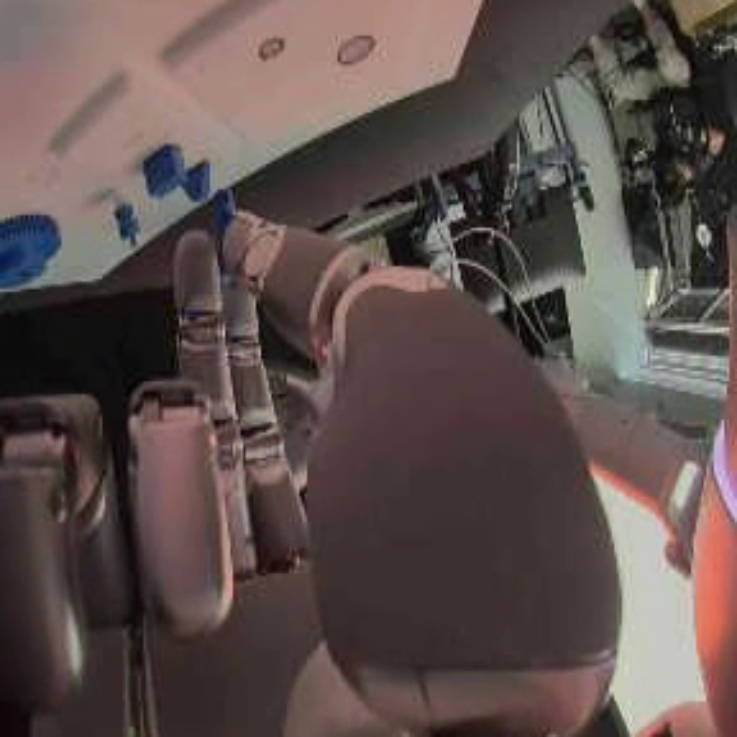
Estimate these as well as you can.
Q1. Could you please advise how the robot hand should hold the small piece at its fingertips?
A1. Pinch it gently but securely.

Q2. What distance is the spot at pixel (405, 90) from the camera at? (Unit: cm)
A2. About 23.7 centimetres

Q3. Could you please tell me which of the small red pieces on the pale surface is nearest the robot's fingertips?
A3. The pieces are blue, not red.

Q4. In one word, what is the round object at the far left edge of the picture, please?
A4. Gear

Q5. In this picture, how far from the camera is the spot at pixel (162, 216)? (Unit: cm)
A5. About 25.2 centimetres

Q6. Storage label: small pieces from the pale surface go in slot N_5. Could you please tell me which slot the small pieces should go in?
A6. The small pieces should go in slot N_5.

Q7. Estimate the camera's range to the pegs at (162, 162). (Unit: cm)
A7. About 15.4 centimetres

